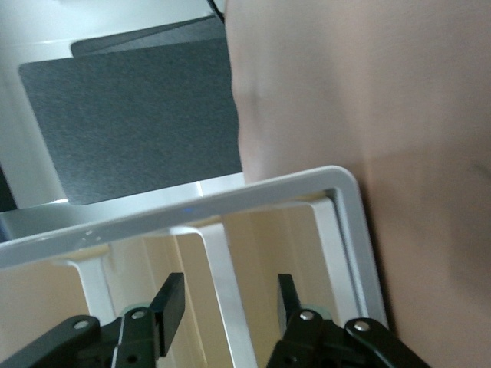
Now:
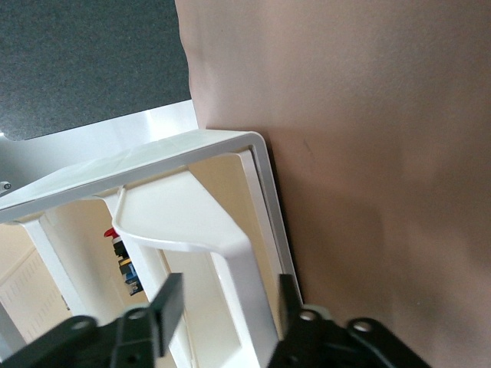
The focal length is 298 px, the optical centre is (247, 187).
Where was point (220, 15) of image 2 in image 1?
[286, 25]
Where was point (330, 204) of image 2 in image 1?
out of view
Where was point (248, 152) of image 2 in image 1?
[327, 200]
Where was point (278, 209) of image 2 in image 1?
[377, 304]
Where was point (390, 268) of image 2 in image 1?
out of view
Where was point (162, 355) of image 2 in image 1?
on the gripper
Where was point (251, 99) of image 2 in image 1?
[329, 124]
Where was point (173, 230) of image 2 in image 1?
out of view
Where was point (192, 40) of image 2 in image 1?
[246, 84]
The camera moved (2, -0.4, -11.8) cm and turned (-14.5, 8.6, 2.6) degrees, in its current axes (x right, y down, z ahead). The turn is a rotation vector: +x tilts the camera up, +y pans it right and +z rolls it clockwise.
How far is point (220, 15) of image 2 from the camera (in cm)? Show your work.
Match in image 1: (286, 25)
Lens distortion: small
With the camera's turn undone = (286, 25) rotated by (14.5, -8.6, -2.6) degrees = (233, -90)
Shift in y = -90 - 15 = -105 px
Pixels from centre = -90 - 187 = -277 px
Depth = (focal length * move down - pixels from centre * move ahead) / shift = (298 * (-0.4) - (-277) * (-11.8)) / (-105) = (-119.2 - 3268.6) / (-105) = -3387.8 / (-105) = 32.3 cm
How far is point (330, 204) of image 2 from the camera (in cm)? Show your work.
Match in image 1: out of view, so can't triangulate
Depth by eye ~ 21.9 cm
